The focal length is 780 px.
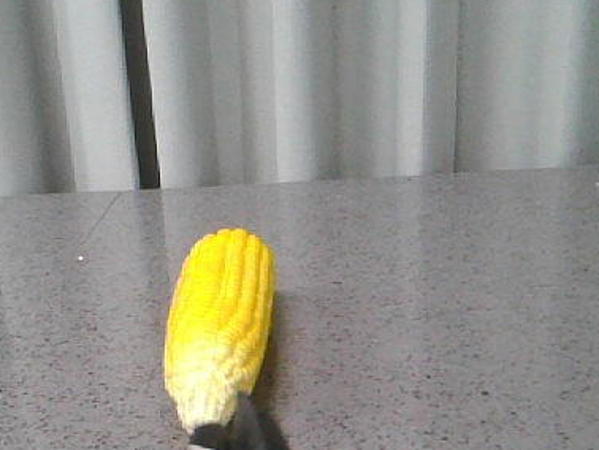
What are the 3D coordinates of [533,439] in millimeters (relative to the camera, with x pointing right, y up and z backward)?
(91, -85, -315)

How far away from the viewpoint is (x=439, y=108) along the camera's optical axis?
73.1cm

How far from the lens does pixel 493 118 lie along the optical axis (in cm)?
75.2

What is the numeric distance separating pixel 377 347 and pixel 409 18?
1.277 ft

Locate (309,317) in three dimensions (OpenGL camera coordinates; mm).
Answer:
(6, -52, -435)

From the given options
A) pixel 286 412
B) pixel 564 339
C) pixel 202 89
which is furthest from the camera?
pixel 202 89

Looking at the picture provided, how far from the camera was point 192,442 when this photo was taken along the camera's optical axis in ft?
0.334

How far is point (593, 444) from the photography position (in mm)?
311

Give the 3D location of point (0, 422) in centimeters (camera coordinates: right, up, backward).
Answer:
(-13.2, -8.8, -33.3)

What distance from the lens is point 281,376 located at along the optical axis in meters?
0.369

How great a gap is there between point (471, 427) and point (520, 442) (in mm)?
20

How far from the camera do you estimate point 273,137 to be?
735mm

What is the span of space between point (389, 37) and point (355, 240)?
231 millimetres

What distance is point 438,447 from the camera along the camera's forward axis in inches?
12.19

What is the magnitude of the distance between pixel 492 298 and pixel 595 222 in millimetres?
175

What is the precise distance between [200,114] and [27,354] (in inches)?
14.98

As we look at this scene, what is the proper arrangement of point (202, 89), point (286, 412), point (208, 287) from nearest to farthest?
point (286, 412), point (208, 287), point (202, 89)

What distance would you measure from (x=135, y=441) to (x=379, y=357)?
0.429 ft

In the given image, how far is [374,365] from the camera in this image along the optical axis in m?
0.378

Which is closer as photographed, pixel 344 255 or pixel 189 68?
pixel 344 255

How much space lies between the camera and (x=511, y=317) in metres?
0.430

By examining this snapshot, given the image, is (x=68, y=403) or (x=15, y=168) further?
(x=15, y=168)

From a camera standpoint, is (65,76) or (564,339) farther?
(65,76)
